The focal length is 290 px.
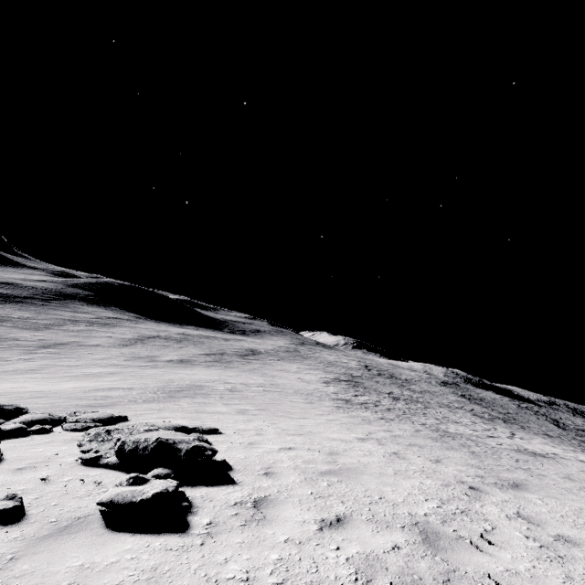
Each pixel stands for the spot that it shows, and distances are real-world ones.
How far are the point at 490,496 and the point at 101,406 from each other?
1445 centimetres

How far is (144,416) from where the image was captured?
439 inches

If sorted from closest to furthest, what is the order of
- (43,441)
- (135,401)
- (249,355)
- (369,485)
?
(369,485), (43,441), (135,401), (249,355)

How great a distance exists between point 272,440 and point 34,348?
38.7 meters

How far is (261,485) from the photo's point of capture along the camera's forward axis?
4832 millimetres

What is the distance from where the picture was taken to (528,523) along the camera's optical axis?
440cm

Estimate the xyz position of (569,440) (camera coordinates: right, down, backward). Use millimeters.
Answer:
(37700, 20061, -39750)

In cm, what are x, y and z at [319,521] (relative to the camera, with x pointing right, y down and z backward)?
(34, 289, -370)

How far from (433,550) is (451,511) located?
158 centimetres

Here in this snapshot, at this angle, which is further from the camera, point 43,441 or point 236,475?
point 43,441

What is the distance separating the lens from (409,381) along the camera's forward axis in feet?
209

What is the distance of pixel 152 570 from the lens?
2.59 meters

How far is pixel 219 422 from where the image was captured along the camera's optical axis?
11.0 meters

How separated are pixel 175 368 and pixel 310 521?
30922mm

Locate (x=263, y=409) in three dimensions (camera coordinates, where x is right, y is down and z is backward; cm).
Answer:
(-154, 622, -1562)

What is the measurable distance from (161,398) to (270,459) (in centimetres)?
1198

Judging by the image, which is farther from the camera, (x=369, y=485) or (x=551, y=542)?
(x=369, y=485)

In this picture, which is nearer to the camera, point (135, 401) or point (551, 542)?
point (551, 542)

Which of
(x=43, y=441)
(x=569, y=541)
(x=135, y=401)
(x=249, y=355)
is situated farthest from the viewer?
(x=249, y=355)

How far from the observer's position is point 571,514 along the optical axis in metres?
5.04

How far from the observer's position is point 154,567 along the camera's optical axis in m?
2.64

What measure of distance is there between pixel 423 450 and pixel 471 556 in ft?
23.6

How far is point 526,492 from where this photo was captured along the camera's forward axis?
6078 mm
